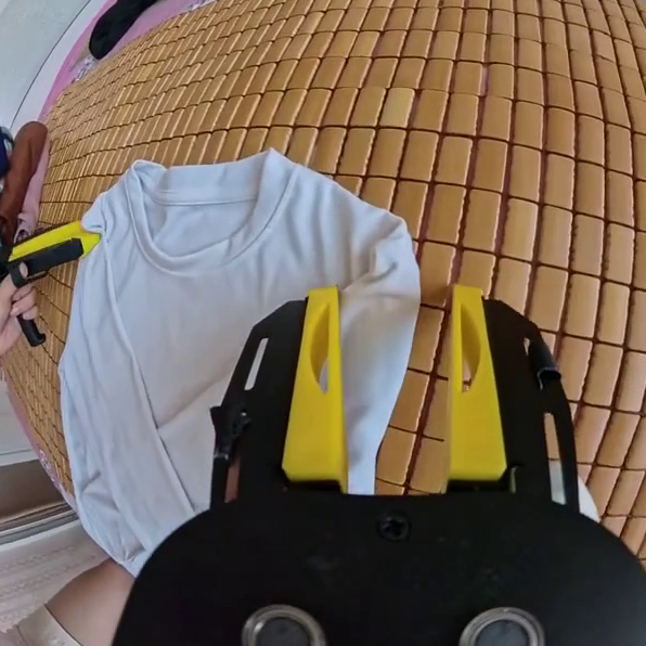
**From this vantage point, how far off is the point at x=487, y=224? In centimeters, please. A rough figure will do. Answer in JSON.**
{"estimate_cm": 16}

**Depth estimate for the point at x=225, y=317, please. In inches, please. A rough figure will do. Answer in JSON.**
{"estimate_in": 9}

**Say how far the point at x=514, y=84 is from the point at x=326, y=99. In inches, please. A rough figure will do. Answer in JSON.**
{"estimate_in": 6}

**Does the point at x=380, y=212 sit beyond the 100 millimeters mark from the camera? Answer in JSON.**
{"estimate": true}

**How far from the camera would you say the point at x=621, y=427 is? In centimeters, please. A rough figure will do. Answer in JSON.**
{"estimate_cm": 12}

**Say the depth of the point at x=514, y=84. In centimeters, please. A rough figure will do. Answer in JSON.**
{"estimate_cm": 15}

